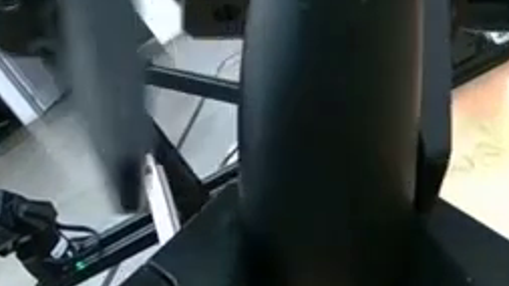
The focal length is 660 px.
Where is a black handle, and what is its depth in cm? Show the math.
Location: (330, 73)
Edge pixels: (244, 90), (419, 81)
Apparent span = √((419 − 244)² + (90 − 81)²) = 175 px
Real span ≈ 2.2 cm
Depth = focal length × real span ÷ apparent span = 660 × 2.2 ÷ 175 = 8.3 cm
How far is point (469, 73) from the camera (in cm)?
69.7
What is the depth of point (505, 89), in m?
0.64
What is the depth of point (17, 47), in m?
0.15
